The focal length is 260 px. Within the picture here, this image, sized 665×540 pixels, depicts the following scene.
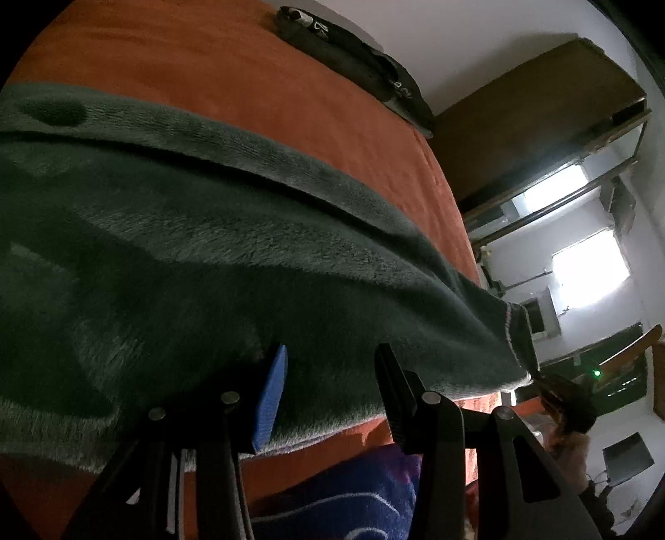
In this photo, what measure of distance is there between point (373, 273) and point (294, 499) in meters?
0.162

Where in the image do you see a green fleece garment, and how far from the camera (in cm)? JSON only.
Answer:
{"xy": [208, 258], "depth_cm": 11.3}

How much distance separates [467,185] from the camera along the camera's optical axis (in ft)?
3.307

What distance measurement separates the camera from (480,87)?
3.032 feet

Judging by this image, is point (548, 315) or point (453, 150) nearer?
point (453, 150)

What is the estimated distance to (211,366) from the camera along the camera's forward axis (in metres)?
0.098

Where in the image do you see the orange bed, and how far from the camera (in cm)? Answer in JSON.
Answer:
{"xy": [258, 79], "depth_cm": 24.6}

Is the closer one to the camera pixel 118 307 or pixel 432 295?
pixel 118 307

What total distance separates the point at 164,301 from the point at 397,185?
0.373 metres

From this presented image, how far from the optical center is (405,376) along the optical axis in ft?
0.305

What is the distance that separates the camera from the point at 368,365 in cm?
15.5

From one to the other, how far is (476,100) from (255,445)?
1.584 meters

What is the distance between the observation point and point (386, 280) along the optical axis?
0.191 meters

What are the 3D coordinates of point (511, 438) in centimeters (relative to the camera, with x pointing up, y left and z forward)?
(-4.9, -5.7, 5.4)

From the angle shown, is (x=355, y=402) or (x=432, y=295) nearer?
(x=355, y=402)

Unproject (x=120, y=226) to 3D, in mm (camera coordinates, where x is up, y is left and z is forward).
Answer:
(24, 91, 82)

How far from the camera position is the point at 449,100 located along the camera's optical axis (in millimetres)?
1046

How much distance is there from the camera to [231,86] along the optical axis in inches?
8.17

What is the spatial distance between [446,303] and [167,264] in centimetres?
24.0
